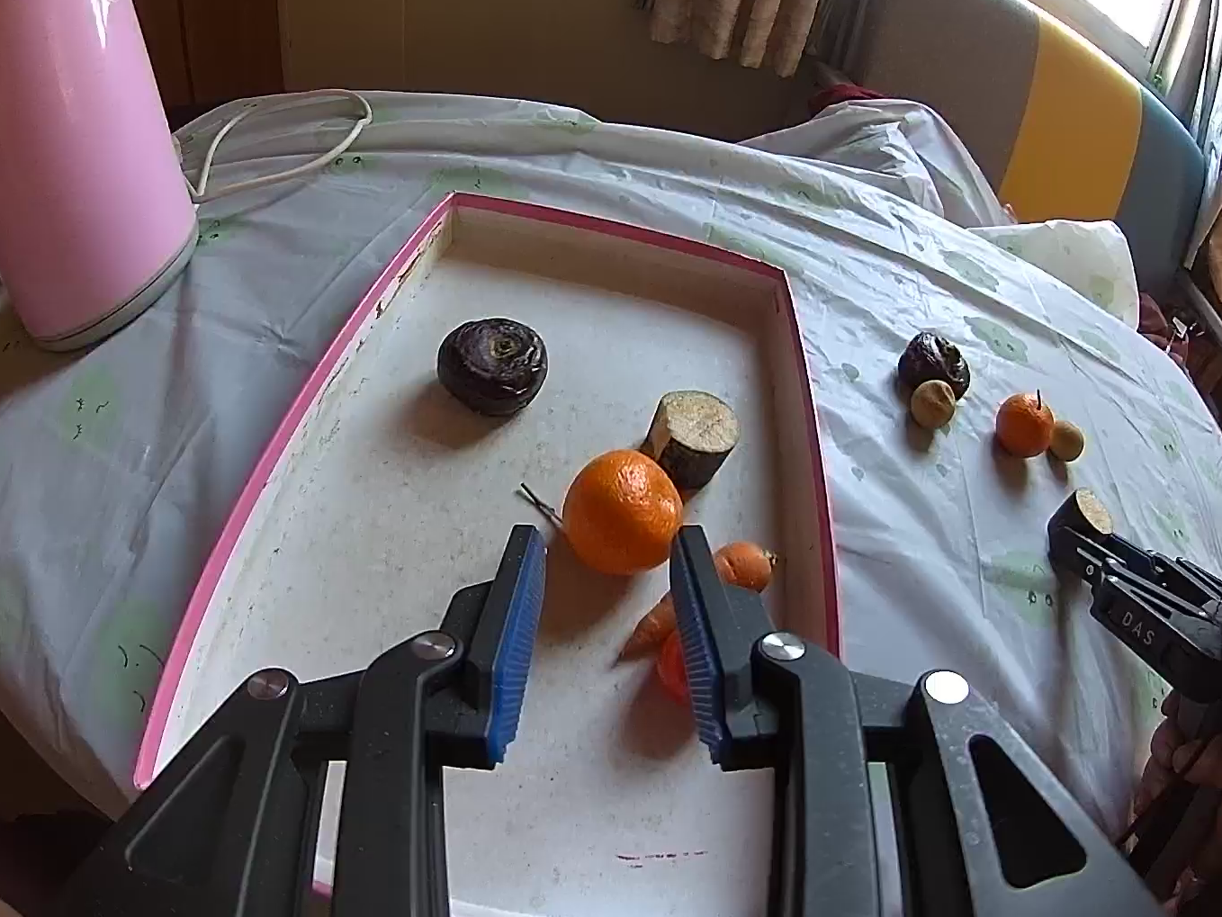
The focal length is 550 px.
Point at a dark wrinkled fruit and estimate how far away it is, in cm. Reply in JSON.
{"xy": [490, 360], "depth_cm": 20.8}
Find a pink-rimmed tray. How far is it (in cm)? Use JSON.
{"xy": [381, 498], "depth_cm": 18.5}
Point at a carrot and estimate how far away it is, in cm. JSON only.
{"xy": [741, 562], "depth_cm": 17.2}
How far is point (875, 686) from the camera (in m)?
0.069
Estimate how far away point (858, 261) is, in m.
0.369
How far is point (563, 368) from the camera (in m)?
0.243
